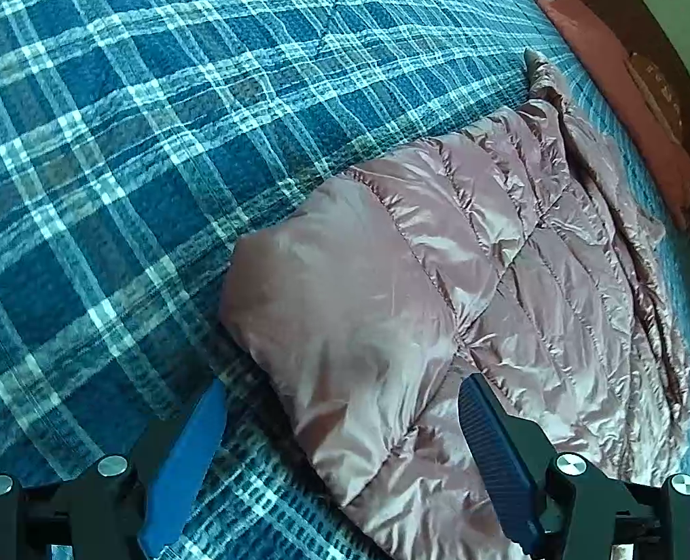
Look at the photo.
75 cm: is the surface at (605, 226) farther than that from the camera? No.
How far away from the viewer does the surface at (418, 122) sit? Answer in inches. About 9.0 in.
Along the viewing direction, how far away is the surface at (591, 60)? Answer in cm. About 106.7 cm.
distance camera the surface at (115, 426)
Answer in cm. About 9.6 cm.
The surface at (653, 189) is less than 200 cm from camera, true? Yes.
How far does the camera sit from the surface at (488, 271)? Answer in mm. About 194 mm.
